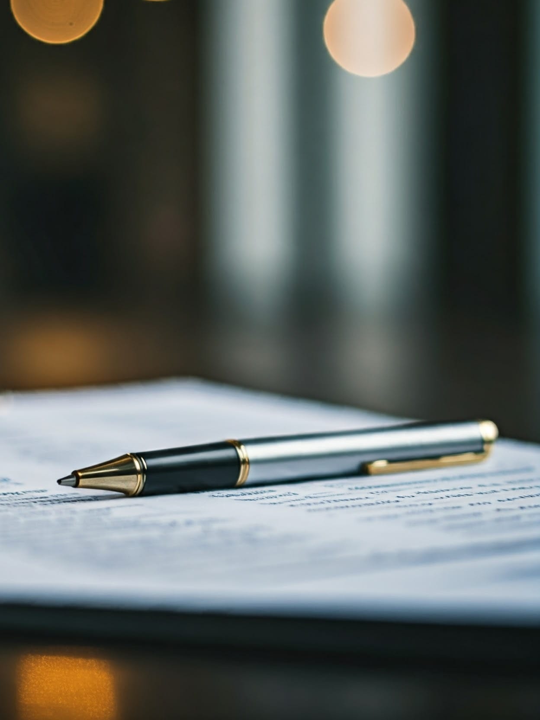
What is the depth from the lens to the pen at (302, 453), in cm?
64.1
